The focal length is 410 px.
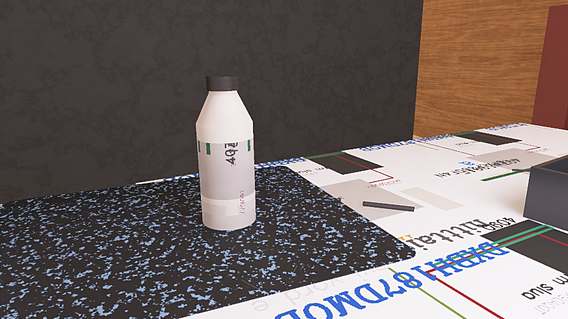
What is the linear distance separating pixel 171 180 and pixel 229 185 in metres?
0.189

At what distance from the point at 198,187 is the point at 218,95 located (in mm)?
177

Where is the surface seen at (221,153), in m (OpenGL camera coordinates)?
(-0.057, 0.005, -0.368)

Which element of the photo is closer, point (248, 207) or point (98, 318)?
point (98, 318)

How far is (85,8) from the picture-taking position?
738mm

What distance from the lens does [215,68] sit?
34.55 inches

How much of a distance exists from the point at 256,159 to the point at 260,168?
0.396 m

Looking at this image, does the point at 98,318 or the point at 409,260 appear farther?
the point at 409,260

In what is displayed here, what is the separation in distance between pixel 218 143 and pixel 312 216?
12.6cm

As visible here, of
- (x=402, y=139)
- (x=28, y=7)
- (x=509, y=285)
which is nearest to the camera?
(x=509, y=285)

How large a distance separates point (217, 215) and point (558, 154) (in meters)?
0.566

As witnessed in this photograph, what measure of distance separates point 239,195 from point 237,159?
0.115 feet

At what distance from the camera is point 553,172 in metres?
0.384

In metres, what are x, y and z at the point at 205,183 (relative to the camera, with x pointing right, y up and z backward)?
(-0.074, -0.023, -0.383)

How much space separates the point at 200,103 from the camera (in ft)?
2.888

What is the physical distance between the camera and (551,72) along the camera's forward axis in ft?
6.512

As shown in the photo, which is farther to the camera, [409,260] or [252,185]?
[252,185]

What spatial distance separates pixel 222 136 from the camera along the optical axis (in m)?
0.364

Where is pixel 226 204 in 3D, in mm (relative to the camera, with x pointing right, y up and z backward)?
(-54, -42, -382)

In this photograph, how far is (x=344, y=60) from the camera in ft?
3.383

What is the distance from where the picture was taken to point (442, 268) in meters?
0.321

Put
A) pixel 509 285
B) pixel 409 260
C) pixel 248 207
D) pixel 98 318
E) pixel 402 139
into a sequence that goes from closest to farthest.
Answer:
pixel 98 318 → pixel 509 285 → pixel 409 260 → pixel 248 207 → pixel 402 139

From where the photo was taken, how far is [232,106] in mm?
368
